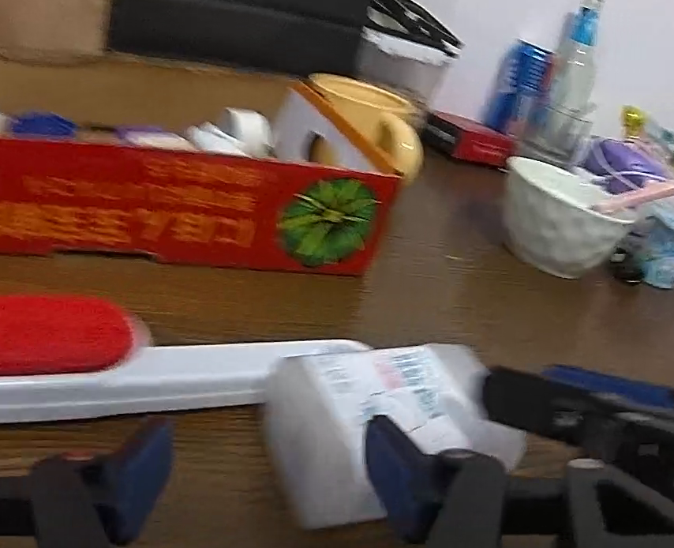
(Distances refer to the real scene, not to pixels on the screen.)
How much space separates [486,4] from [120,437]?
71.4 centimetres

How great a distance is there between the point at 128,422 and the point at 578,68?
75.1 cm

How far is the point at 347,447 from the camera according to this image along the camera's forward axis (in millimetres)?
184

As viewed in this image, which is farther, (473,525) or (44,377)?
(44,377)

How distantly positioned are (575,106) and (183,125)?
0.543 m

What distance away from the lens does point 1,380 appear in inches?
7.12

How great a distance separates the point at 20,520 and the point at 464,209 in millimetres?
509

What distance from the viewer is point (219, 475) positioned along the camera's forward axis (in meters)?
0.209

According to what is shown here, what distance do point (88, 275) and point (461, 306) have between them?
9.08 inches

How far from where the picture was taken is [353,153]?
40.0cm

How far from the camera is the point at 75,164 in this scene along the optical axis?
0.888 ft

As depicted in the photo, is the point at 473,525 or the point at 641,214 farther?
the point at 641,214

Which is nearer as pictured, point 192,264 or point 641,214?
point 192,264

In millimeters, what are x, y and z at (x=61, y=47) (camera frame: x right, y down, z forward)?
(-274, -233, 520)

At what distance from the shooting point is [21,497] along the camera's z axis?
0.270 feet

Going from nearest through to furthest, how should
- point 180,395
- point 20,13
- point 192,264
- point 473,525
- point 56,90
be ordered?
point 473,525 → point 180,395 → point 192,264 → point 56,90 → point 20,13

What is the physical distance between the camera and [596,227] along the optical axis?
43.2cm

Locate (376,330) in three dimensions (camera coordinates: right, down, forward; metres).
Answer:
(0.022, 0.031, 0.326)

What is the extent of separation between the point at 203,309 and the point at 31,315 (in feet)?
0.338

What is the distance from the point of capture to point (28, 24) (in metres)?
0.503

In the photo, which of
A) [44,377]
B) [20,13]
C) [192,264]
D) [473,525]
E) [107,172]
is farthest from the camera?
[20,13]

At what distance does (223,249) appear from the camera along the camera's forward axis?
329 millimetres

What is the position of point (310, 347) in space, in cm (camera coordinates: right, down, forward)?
(-1.1, 3.2, 25.7)
